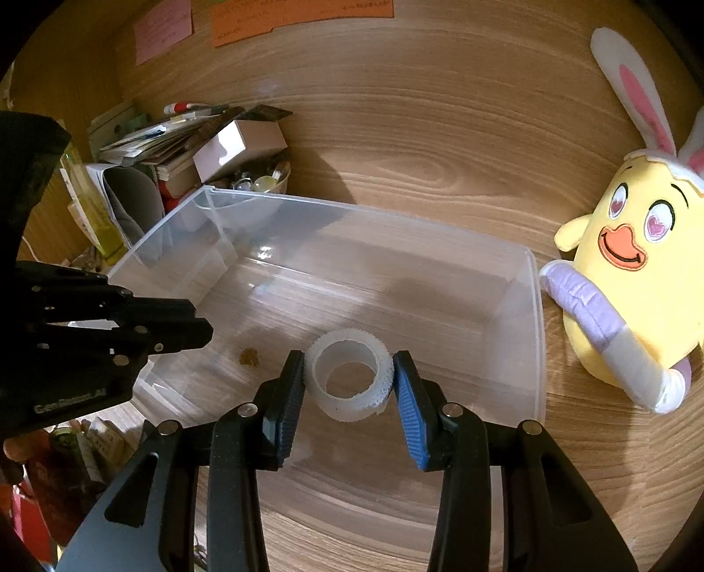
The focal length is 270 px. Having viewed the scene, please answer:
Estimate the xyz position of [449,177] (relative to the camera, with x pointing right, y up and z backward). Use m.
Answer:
(0.098, 0.108, -0.229)

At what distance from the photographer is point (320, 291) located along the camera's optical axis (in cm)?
21.9

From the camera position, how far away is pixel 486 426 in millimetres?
73

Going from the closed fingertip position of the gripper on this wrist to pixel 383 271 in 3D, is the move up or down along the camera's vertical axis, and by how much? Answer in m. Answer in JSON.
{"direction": "up", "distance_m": 0.052}

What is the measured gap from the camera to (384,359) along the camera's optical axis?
11.0 centimetres

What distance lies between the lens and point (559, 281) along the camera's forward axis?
0.458ft

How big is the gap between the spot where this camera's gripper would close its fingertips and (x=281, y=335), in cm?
8.2

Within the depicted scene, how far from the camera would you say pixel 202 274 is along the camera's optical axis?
0.219 m

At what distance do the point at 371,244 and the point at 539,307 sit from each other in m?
0.113

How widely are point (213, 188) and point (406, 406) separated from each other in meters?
0.215

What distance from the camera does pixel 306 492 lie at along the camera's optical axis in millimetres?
123

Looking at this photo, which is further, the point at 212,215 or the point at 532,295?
the point at 212,215

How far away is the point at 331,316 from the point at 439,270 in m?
0.086

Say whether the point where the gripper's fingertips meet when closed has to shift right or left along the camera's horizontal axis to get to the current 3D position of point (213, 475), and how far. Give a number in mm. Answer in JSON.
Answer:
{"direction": "left", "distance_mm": 33}

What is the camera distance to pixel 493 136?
0.182 metres

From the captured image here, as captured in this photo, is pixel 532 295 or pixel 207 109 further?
pixel 207 109

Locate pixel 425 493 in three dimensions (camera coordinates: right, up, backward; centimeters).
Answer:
(4.4, -11.4, -11.8)

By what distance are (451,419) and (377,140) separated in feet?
0.795

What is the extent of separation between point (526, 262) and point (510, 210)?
119mm

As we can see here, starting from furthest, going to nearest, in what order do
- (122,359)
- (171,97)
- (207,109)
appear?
(171,97)
(207,109)
(122,359)

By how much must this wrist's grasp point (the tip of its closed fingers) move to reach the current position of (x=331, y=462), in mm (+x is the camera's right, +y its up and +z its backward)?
(-10, -62, -6)

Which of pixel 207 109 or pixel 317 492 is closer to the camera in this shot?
pixel 317 492

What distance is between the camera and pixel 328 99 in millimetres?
213

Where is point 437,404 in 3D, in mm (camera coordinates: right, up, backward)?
(30, -37, -82)

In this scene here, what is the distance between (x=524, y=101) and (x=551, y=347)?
0.669 ft

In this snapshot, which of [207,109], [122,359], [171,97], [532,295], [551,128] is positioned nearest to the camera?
[122,359]

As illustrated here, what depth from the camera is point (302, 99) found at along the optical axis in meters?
0.221
